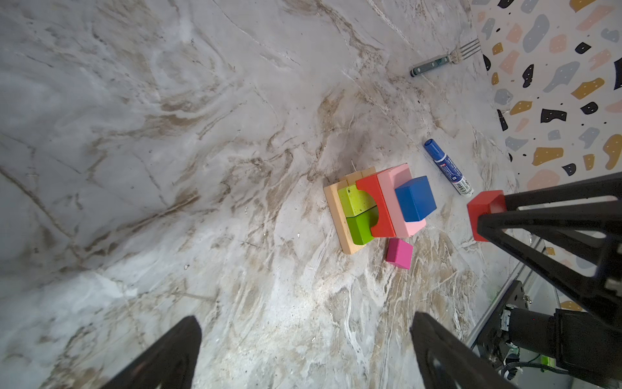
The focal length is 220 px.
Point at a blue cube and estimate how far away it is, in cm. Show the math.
Pixel: (415, 198)
Endpoints: (399, 205), (432, 194)
Size in pixels = √((432 - 399)² + (205 - 194)²) = 35 px
Physical size ≈ 3.2 cm
Distance = focal length × physical size / size in pixels = 220 × 3.2 / 35 = 20.1 cm
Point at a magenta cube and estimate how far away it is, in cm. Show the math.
Pixel: (399, 253)
Endpoints: (386, 250), (412, 256)
Size in pixels = √((412 - 386)² + (256 - 250)²) = 27 px
Physical size ≈ 3.5 cm
Distance = focal length × physical size / size in pixels = 220 × 3.5 / 27 = 28.5 cm
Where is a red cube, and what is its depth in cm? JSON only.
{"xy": [476, 207], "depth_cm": 17.3}
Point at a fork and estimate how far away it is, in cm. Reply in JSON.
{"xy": [444, 58], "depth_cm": 40.3}
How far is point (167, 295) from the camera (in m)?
0.169
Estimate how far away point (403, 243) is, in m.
0.284
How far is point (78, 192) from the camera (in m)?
0.150
